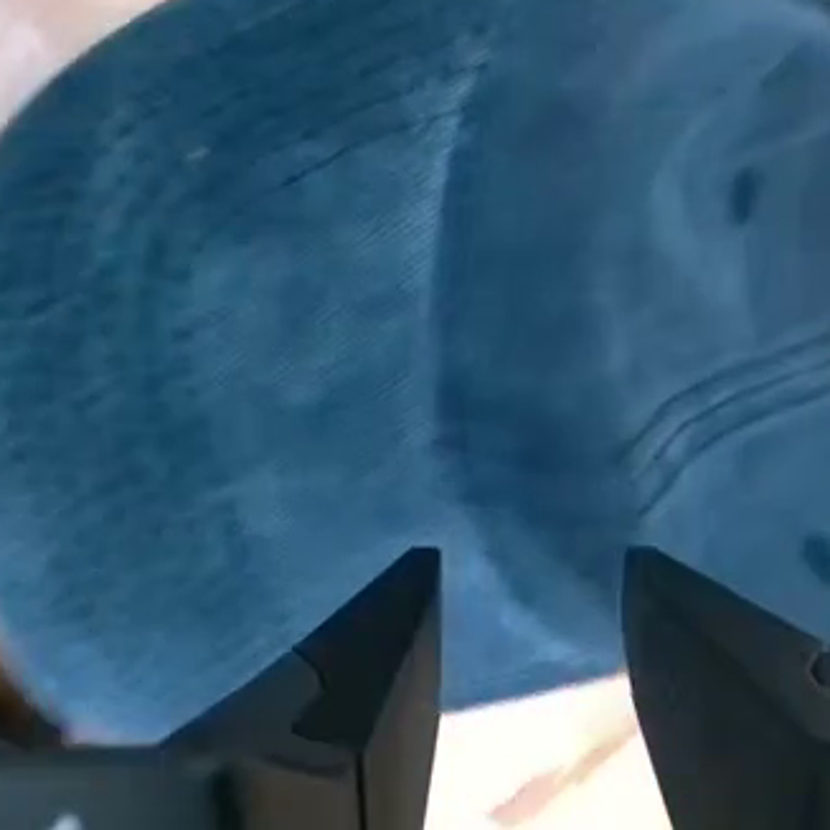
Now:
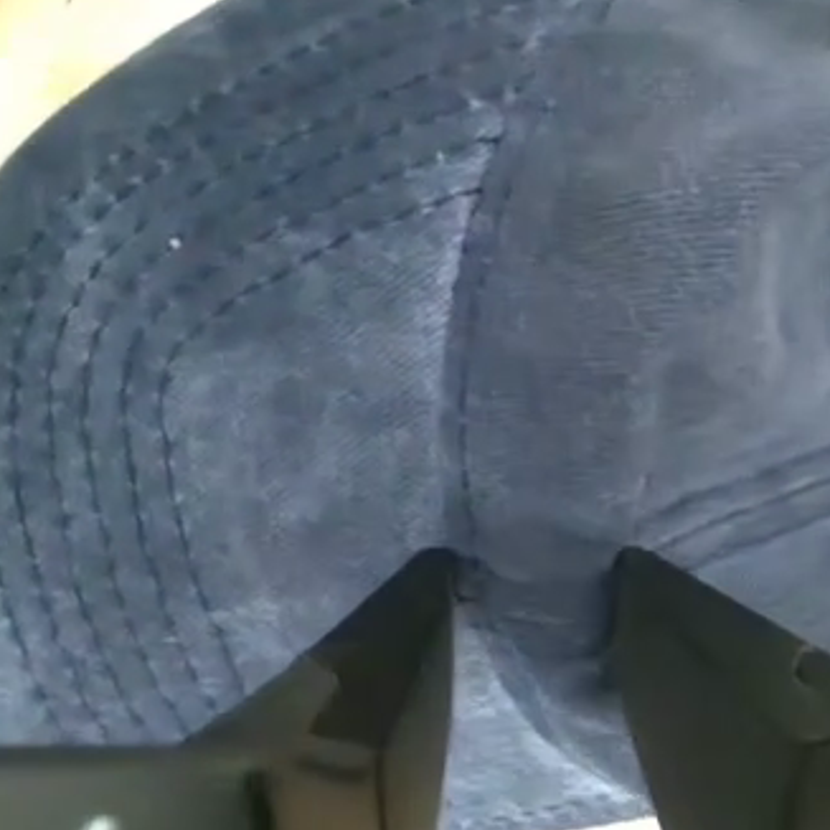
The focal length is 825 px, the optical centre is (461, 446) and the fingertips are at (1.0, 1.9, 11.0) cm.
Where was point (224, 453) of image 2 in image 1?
[236, 340]
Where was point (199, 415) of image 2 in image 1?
[213, 305]
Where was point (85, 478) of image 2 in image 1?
[106, 363]
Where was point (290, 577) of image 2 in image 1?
[294, 455]
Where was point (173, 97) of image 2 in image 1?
[198, 36]
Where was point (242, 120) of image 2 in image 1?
[259, 53]
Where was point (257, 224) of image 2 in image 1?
[271, 138]
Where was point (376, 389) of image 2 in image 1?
[373, 282]
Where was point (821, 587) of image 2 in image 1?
[742, 489]
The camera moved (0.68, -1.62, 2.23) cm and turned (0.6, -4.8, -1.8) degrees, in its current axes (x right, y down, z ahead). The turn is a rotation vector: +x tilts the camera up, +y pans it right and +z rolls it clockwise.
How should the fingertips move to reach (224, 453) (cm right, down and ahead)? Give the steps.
In image 1: (236, 340)
Lens distortion: small
With the camera's turn undone = (236, 340) rotated by (-0.6, 4.8, 1.8) degrees = (312, 345)
Disparity in y = 345 - 453 = -108 px
Pixels from centre = 345 - 446 = -101 px
Depth = (focal length × move down - pixels from centre × move ahead) / disparity = (825 × (-1.62) - (-101) × 2.23) / (-108) = (-1336.5 - (-225.23)) / (-108) = -1111.27 / (-108) = 10.3 cm
Right of the camera = (x - centre x) × depth / focal length = (224 - 461) × 10.3 / 825 = -3.0 cm
Down from the camera = (y - centre y) × depth / focal length = (453 - 446) × 10.3 / 825 = 0.1 cm
Offset = (right, down, depth) - fingertips = (-3.0, 0.1, 10.3) - (1.0, 1.9, 11.0) = (-4.0, -1.8, -0.7) cm
Between the fingers? no
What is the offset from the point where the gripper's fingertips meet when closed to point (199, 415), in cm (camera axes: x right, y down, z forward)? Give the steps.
In image 1: (213, 305)
Lens distortion: small
With the camera's turn undone = (213, 305) rotated by (-0.6, 4.8, 1.8) degrees = (291, 310)
Disparity in y = 310 - 415 = -105 px
Pixels from centre = 310 - 446 = -136 px
Depth = (focal length × move down - pixels from centre × move ahead) / disparity = (825 × (-1.62) - (-136) × 2.23) / (-105) = (-1336.5 - (-303.28)) / (-105) = -1033.22 / (-105) = 9.8 cm
Right of the camera = (x - centre x) × depth / focal length = (199 - 461) × 9.8 / 825 = -3.1 cm
Down from the camera = (y - centre y) × depth / focal length = (415 - 446) × 9.8 / 825 = -0.4 cm
Offset = (right, down, depth) - fingertips = (-3.1, -0.4, 9.8) - (1.0, 1.9, 11.0) = (-4.1, -2.3, -1.2) cm
Between the fingers? no
